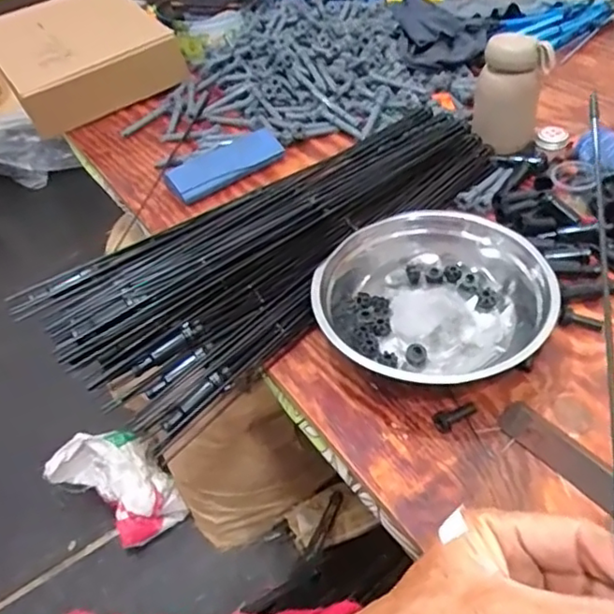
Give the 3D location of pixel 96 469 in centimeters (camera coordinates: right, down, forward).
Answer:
(-44.5, 34.3, 130.3)

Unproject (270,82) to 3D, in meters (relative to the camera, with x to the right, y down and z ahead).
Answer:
(-0.058, -0.363, 0.962)

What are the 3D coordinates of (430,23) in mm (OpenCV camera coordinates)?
(201, -462, 963)

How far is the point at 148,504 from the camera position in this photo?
1257mm

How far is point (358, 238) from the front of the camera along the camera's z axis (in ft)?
2.10

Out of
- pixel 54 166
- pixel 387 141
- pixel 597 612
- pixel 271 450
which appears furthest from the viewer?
pixel 54 166

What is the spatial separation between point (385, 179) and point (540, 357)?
0.29 meters

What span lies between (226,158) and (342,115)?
0.19 m

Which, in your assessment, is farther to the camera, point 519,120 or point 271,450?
point 271,450

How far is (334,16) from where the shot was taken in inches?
40.85

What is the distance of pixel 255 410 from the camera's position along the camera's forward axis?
40.28 inches

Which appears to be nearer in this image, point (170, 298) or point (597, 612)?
point (597, 612)

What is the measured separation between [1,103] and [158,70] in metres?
1.35

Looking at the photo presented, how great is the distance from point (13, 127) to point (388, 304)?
1955 mm

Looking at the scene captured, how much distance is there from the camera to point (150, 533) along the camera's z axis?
4.178ft

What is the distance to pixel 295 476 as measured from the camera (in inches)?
45.20

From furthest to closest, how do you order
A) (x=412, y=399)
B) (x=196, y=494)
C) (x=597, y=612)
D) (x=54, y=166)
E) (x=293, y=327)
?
(x=54, y=166)
(x=196, y=494)
(x=293, y=327)
(x=412, y=399)
(x=597, y=612)

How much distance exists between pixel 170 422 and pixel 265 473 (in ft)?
1.93

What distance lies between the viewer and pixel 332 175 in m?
0.73

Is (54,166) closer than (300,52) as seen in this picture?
No

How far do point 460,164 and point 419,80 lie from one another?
0.25 meters

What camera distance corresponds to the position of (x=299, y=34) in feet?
3.27

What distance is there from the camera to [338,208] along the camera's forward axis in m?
0.68
